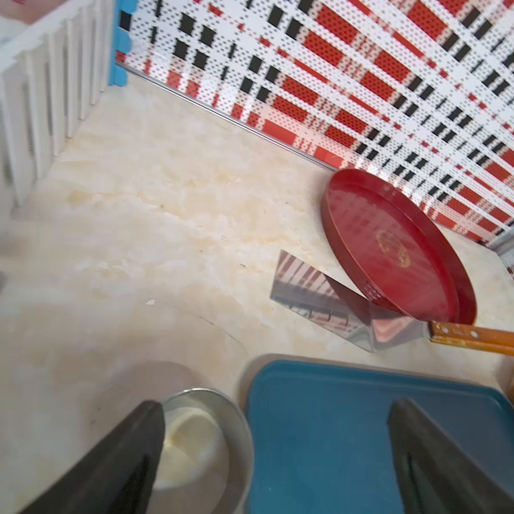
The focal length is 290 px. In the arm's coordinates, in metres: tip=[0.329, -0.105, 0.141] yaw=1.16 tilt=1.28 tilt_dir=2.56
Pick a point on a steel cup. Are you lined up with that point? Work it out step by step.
Steel cup: pixel (213, 427)
Spot straight below the gripper: (174, 477)
Gap right in the picture ≈ 0.020 m
Gap up in the picture ≈ 0.028 m
Picture right, in the arm's axes = (cos(yaw), sin(yaw)) = (cos(1.16), sin(1.16)) = (0.399, 0.917)
Picture up, in the arm's axes = (-sin(yaw), cos(yaw)) = (-0.917, 0.399)
Move = gap right × picture right + gap up × picture up = 0.020 × (0.399, 0.917) + 0.028 × (-0.917, 0.399) = (-0.018, 0.030) m
New position = tip + move = (0.329, -0.105) + (-0.018, 0.030) = (0.311, -0.075) m
Distance to move = √((-0.018)² + 0.030²) = 0.035 m
Lined up (within 0.02 m)? 0.035 ≥ 0.02, so no
